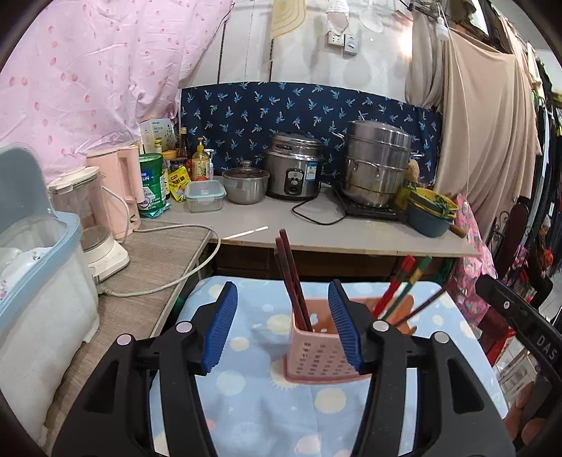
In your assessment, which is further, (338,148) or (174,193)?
(338,148)

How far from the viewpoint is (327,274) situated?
0.771m

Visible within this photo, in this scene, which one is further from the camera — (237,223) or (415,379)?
(237,223)

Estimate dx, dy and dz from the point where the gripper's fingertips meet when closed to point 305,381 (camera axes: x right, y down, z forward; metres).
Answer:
(0.039, 0.213, 0.151)

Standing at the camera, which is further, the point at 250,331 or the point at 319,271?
the point at 319,271

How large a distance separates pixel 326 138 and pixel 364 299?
93.7 cm

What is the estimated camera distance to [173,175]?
811 mm

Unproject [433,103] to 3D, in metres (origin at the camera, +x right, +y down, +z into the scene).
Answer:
(0.878, -0.721, 0.861)

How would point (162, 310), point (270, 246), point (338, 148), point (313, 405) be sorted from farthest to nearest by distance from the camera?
point (338, 148), point (270, 246), point (162, 310), point (313, 405)

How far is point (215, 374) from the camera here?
0.925ft

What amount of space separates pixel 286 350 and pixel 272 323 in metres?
0.069

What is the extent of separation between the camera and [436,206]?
2.106 feet

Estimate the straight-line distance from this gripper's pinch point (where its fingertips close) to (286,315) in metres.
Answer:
0.322

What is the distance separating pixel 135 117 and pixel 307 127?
0.815 metres

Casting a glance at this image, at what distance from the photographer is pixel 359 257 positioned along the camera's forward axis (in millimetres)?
740

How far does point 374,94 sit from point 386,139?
450mm

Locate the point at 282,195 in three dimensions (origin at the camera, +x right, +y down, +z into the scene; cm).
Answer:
(0.4, -13.0, 86.7)

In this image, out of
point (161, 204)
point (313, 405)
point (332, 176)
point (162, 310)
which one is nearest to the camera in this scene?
point (313, 405)

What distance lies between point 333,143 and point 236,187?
0.579 metres

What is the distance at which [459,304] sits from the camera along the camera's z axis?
2.410 feet

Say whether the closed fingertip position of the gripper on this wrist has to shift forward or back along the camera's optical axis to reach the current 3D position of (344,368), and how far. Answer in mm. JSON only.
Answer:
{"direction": "forward", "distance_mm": 131}

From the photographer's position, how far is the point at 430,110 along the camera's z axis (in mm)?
881

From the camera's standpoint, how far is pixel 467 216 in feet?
2.664

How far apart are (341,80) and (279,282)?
3.596 ft

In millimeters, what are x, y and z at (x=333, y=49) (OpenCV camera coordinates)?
(288, -987, 867)

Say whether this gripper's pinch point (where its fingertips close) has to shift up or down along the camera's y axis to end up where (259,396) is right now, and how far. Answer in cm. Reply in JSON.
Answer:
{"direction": "down", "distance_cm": 22.5}

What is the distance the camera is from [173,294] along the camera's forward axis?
35.3 cm
